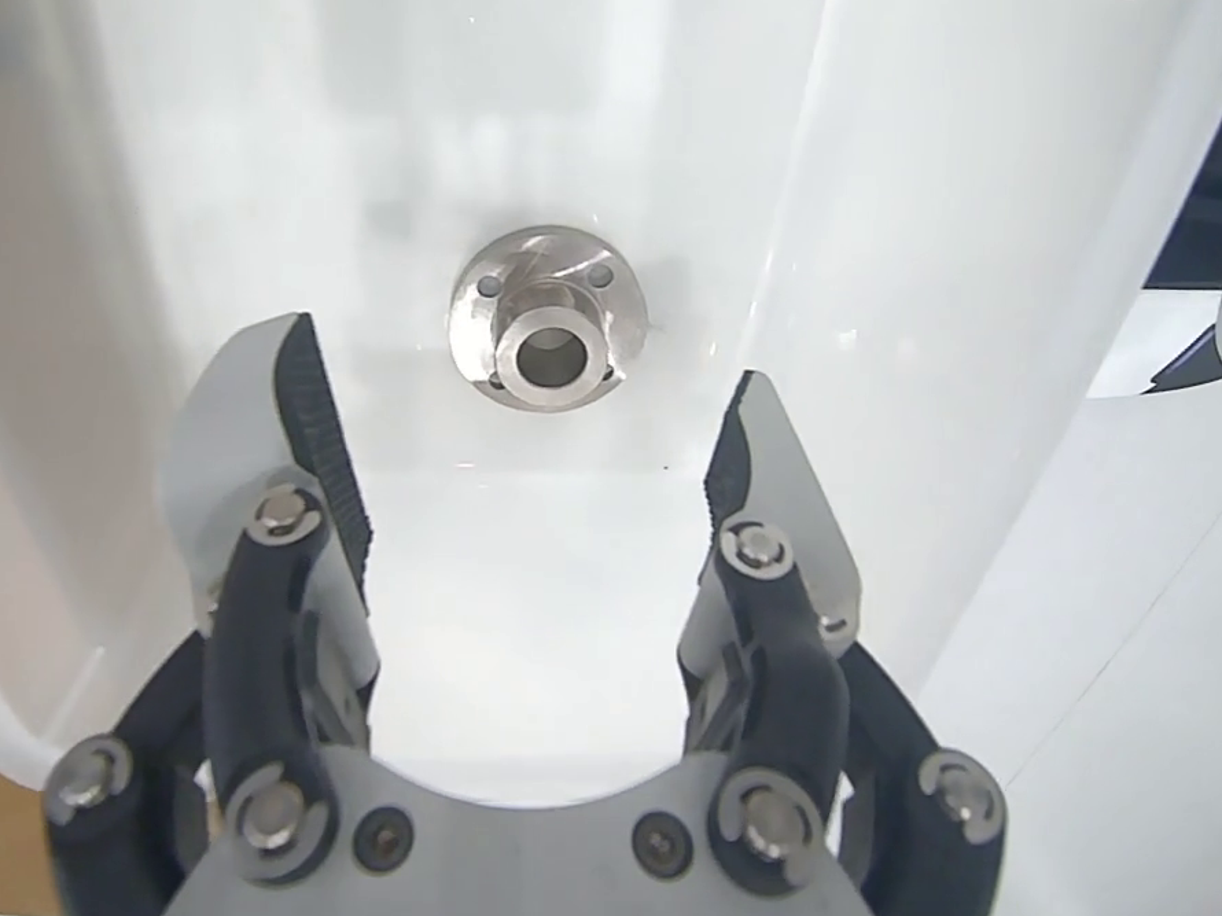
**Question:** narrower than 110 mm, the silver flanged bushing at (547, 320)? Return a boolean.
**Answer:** true

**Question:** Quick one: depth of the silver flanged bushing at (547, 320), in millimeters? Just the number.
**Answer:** 168

